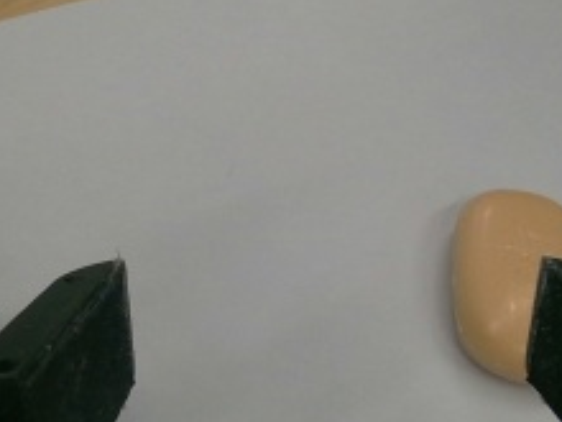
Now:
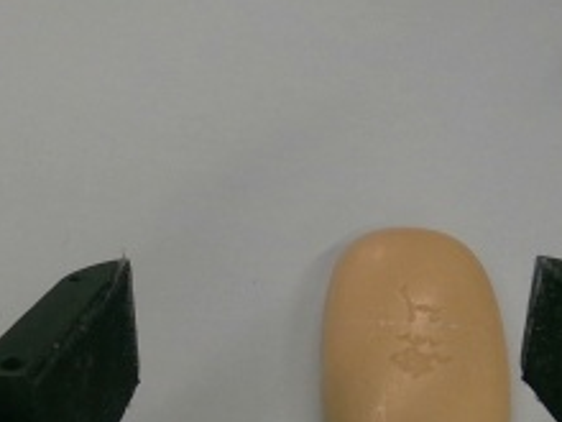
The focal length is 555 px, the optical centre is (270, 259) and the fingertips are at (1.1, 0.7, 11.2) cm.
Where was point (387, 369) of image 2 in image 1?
[512, 285]
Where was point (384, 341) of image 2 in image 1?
[509, 262]
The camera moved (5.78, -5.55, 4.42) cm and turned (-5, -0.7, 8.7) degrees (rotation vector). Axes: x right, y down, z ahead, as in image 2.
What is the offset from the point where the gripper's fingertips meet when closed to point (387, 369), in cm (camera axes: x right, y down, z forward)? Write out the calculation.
Same point in image 1: (512, 285)
Lens distortion: small
Without the rotation = (512, 285) rotated by (5, 0.7, -8.7) degrees = (518, 199)
Parallax in y = 199 - 369 = -170 px
Pixels from centre = 199 - 259 = -60 px
Depth = (focal length * move down - pixels from centre * move ahead) / parallax = (555 * (-5.55) - (-60) * 4.42) / (-170) = (-3080.25 - (-265.2)) / (-170) = -2815.05 / (-170) = 16.6 cm
Right of the camera = (x - centre x) * depth / focal length = (387 - 270) * 16.6 / 555 = 3.5 cm
Down from the camera = (y - centre y) * depth / focal length = (369 - 259) * 16.6 / 555 = 3.3 cm
Offset = (right, down, depth) - fingertips = (3.5, 3.3, 16.6) - (1.1, 0.7, 11.2) = (2.4, 2.6, 5.4) cm
Between the fingers? no
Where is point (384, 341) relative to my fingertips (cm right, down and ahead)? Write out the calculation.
Same point in image 1: (509, 262)
Lens distortion: small
Without the rotation = (509, 262) rotated by (5, 0.7, -8.7) degrees = (513, 176)
Parallax in y = 176 - 341 = -165 px
Pixels from centre = 176 - 259 = -83 px
Depth = (focal length * move down - pixels from centre * move ahead) / parallax = (555 * (-5.55) - (-83) * 4.42) / (-165) = (-3080.25 - (-366.86)) / (-165) = -2713.39 / (-165) = 16.4 cm
Right of the camera = (x - centre x) * depth / focal length = (384 - 270) * 16.4 / 555 = 3.4 cm
Down from the camera = (y - centre y) * depth / focal length = (341 - 259) * 16.4 / 555 = 2.4 cm
Offset = (right, down, depth) - fingertips = (3.4, 2.4, 16.4) - (1.1, 0.7, 11.2) = (2.3, 1.7, 5.2) cm
Between the fingers? no
